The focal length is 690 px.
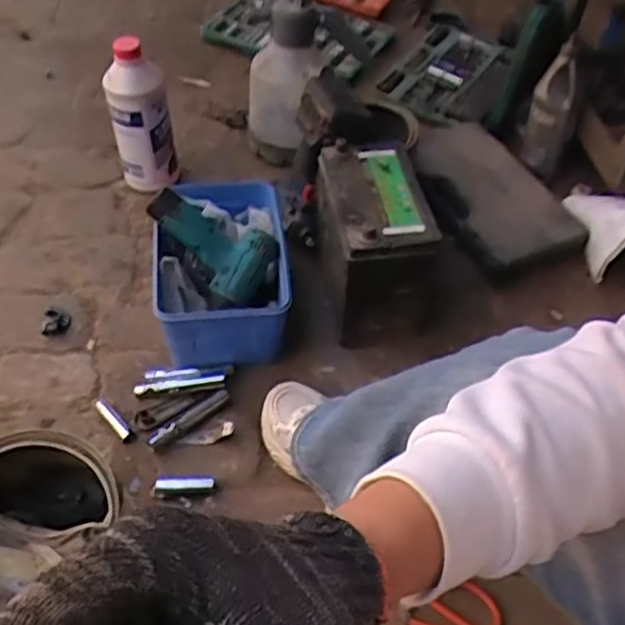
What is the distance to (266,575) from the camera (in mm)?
205

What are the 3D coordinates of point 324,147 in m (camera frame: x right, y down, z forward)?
(0.015, -0.214, 0.906)

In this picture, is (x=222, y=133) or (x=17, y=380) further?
(x=222, y=133)

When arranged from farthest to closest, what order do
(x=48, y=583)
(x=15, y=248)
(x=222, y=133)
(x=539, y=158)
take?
(x=539, y=158) > (x=222, y=133) > (x=15, y=248) > (x=48, y=583)

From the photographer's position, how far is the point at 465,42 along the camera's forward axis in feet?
3.65

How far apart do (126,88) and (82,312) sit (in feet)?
1.02

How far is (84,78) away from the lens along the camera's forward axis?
119.7cm

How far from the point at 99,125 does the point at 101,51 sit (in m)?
0.20

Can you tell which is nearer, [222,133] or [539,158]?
[222,133]

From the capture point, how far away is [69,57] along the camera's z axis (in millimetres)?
1258

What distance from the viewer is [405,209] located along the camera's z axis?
868 millimetres

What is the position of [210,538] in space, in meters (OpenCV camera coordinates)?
(-0.030, 0.067, 0.204)

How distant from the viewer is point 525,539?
291 mm

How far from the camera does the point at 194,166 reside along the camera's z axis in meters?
1.13

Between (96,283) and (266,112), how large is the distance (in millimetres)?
359

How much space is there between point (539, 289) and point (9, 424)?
32.55 inches

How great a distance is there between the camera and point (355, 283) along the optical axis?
2.898 feet

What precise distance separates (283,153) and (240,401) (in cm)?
41.2

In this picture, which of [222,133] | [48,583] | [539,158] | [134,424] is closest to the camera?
[48,583]

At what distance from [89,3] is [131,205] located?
0.50 meters

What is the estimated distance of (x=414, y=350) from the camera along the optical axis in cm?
100.3

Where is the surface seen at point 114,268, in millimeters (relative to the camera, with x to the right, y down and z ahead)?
(-293, -65, 1028)

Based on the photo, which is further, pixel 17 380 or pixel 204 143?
pixel 204 143
